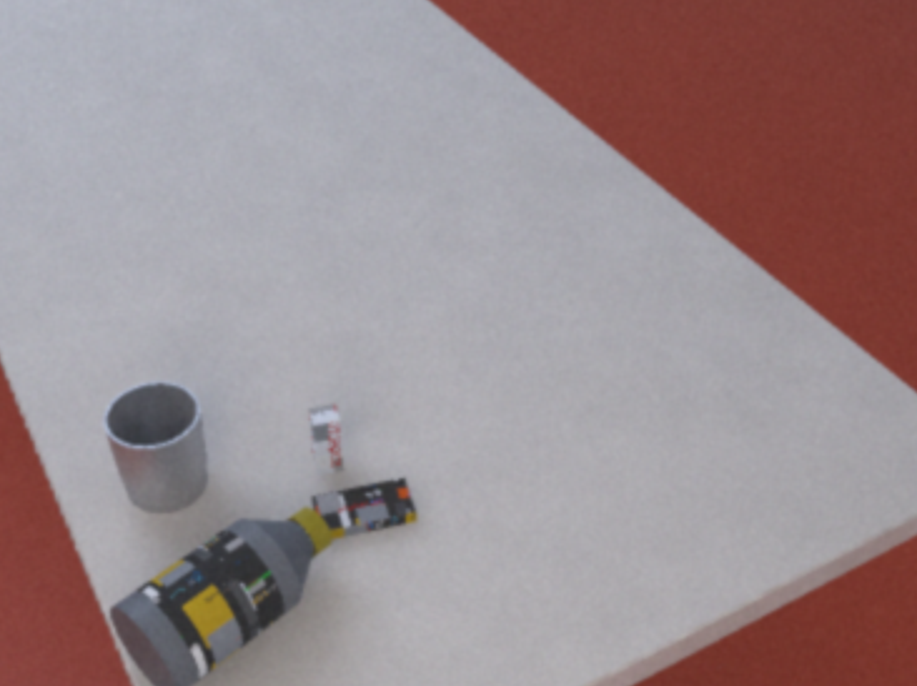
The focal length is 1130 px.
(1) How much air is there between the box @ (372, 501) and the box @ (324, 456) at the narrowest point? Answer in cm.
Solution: 2.5 cm
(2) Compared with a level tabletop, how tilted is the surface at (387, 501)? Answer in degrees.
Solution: 0 degrees
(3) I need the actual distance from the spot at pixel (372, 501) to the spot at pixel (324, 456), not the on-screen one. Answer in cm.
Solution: 4.9 cm
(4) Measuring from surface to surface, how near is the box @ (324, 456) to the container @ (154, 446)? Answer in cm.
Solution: 7.2 cm
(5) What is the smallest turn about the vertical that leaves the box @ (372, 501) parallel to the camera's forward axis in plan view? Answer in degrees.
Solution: 72 degrees
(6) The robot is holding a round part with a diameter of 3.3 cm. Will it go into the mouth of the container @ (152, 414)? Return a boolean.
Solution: true
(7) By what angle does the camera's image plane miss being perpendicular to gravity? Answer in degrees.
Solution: 49 degrees
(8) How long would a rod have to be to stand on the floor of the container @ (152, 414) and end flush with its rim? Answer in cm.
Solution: 6.2 cm
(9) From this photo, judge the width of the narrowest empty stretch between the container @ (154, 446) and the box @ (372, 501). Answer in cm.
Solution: 7.5 cm
